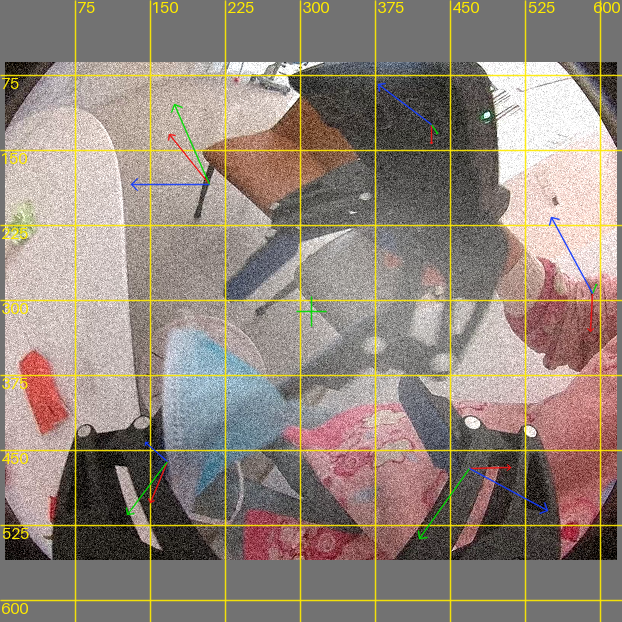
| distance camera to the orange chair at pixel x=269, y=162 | 75 cm. |
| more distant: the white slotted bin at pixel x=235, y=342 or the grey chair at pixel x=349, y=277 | The grey chair. |
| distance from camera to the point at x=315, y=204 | 14 cm. |
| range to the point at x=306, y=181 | 81 cm. |
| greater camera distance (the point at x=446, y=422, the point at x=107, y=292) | The point at x=107, y=292. |
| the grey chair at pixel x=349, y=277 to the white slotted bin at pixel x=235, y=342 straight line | 44 cm. |
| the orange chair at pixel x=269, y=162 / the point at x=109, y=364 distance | 84 cm. |
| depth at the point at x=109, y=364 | 17 cm. |
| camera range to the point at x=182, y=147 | 108 cm. |
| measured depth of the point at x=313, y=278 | 70 cm. |
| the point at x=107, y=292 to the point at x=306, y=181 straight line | 81 cm. |
